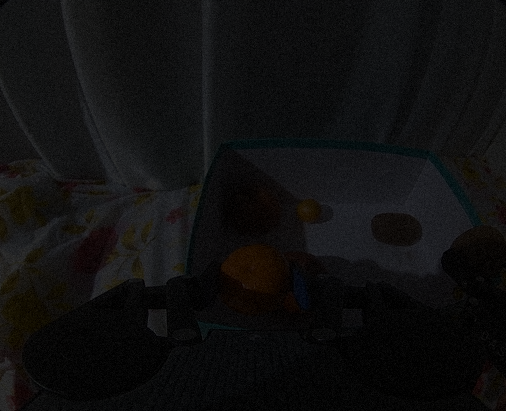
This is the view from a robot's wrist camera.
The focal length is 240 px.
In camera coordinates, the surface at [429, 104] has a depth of 30.7 centimetres.
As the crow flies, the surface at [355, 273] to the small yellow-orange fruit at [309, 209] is 10.2 centimetres.
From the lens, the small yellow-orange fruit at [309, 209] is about 30.1 centimetres away.
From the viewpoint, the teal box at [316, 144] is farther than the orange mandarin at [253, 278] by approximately 14.7 centimetres.
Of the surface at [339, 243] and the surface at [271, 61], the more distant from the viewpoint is the surface at [339, 243].
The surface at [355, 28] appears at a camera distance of 22.3 centimetres.
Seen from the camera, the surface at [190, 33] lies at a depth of 20.7 centimetres.
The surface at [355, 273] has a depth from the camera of 26.2 centimetres.
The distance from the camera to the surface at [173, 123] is 28.9 centimetres.
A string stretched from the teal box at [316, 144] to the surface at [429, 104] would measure 26.9 centimetres.
